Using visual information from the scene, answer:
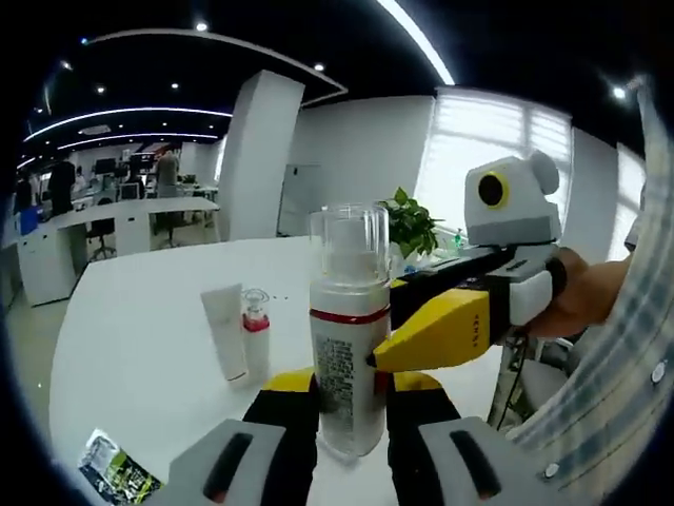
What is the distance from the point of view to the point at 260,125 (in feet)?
6.875

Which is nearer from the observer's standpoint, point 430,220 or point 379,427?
point 379,427

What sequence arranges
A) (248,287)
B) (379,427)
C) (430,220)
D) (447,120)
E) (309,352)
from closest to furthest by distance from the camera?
(379,427), (309,352), (248,287), (430,220), (447,120)

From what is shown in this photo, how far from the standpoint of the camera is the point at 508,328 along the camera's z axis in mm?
79

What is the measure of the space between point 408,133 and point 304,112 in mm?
2005

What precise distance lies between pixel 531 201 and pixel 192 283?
0.757 meters

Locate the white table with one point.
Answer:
(137, 327)

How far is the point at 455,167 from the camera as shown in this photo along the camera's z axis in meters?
2.034

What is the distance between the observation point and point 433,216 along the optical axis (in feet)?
7.541

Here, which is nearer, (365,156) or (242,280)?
(242,280)

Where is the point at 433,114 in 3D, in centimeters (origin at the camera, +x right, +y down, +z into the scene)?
(101.4, -179.1, 202.0)

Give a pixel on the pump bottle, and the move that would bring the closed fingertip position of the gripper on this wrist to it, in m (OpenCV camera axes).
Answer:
(349, 337), offset (0.003, -0.025, -0.046)

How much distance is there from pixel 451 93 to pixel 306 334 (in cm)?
289.4

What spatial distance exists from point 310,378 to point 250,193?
9.093 feet

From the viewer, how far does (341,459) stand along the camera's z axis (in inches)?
8.77

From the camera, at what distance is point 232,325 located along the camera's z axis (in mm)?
262

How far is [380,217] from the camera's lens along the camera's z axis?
3.06 inches

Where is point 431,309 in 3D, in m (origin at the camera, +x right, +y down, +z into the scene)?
(0.030, 0.015, 0.075)

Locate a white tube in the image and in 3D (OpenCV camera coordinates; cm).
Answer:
[226,332], at (-15.9, 8.7, 25.6)

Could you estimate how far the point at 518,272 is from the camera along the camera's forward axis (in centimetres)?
8.4
